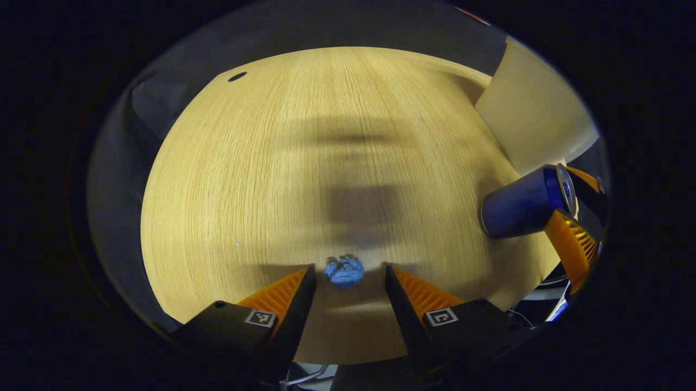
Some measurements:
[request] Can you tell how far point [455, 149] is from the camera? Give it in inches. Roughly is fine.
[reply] Around 8 inches
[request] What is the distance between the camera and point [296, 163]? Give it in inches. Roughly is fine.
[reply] Around 8 inches
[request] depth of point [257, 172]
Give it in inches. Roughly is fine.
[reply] Around 7 inches
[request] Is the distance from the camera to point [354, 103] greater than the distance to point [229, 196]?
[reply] Yes
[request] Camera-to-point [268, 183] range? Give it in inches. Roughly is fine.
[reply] Around 7 inches
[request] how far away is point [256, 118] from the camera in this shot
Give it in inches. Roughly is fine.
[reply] Around 8 inches
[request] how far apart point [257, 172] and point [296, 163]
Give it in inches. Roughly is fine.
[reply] Around 2 inches
